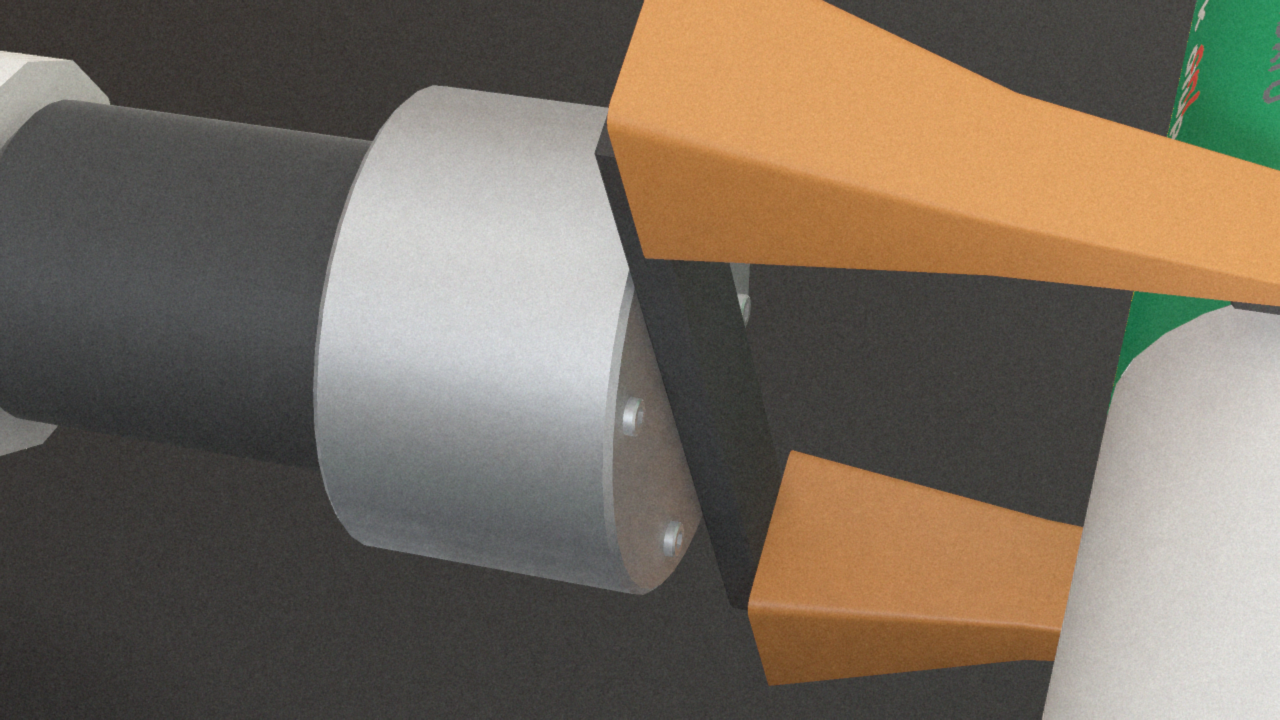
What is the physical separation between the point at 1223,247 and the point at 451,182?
0.333 feet

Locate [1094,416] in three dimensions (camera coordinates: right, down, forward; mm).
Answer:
(87, 11, 517)

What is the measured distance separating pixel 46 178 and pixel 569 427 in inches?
3.38

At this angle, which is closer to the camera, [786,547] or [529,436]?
[529,436]

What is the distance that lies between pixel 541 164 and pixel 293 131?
0.047m

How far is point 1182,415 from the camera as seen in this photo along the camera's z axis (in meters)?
0.315

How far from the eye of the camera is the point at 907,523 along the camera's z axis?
1.310 feet

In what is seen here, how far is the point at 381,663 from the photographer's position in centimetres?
45.7

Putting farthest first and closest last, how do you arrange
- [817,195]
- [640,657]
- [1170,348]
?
[640,657] → [1170,348] → [817,195]

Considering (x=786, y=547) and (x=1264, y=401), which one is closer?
(x=1264, y=401)

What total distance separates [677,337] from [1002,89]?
58mm

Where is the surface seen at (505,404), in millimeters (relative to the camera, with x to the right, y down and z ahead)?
(-17, 6, 339)

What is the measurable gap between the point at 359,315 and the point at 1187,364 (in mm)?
104

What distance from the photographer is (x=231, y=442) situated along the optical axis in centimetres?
37.1

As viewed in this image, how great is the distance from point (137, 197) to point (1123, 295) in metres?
0.251

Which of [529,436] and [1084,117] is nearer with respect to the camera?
[1084,117]

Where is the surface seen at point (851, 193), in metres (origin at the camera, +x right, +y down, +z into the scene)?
(0.023, -0.018, 0.299)

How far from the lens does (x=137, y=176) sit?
367 mm

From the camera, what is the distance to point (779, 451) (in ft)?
1.664

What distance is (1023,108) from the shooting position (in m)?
0.306

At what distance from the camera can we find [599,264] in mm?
337

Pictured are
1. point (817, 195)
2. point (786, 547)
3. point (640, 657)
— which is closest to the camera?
point (817, 195)

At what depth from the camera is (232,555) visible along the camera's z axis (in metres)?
0.480
